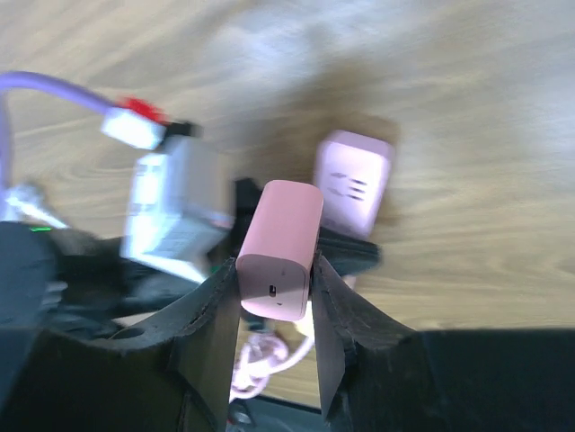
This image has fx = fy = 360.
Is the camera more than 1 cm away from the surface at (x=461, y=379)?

Yes.

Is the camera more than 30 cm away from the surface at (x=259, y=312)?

No.

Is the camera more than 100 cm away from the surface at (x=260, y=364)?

No.

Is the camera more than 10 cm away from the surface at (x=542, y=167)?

Yes.

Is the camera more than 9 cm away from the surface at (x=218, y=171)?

Yes.

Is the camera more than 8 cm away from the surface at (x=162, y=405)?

No.

